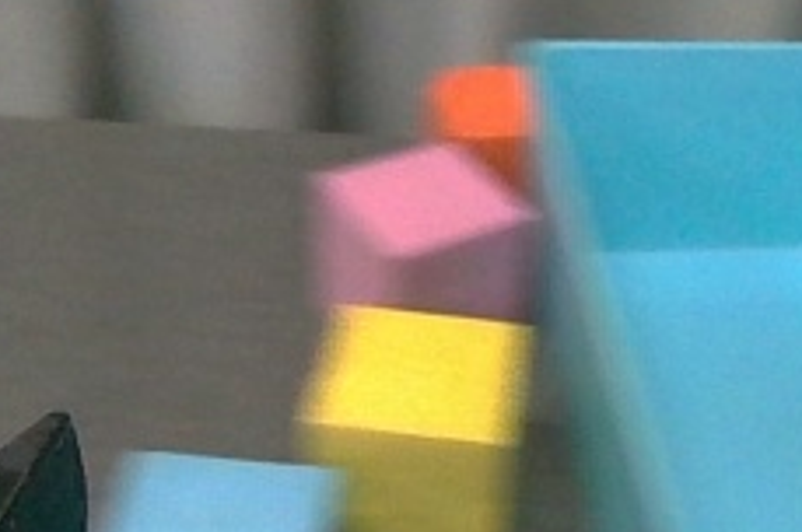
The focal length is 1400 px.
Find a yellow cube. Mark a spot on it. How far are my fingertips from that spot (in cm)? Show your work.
Where the fingertips would meet: at (626, 452), depth: about 10.0 cm
Yellow cube: at (411, 404), depth: about 42.1 cm
Ahead = object depth - fingertip depth = 42.1 - 10.0 = 32.1 cm
Right of the fingertips: about -4.0 cm
Down from the fingertips: about 5.7 cm
Total distance = sqrt(ahead^2 + right^2 + down^2) = sqrt(32.1^2 + (-4.0)^2 + 5.7^2) = 32.8 cm
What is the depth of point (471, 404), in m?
0.423
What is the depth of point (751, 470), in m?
0.492
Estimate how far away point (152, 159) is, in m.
0.644
